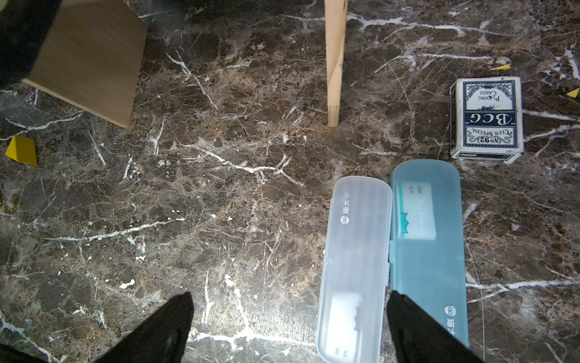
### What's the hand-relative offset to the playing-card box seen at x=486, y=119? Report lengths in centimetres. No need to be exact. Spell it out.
Right twenty-four centimetres / up five centimetres / forward nineteen centimetres.

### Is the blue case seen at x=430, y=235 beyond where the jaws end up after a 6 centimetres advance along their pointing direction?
Yes.

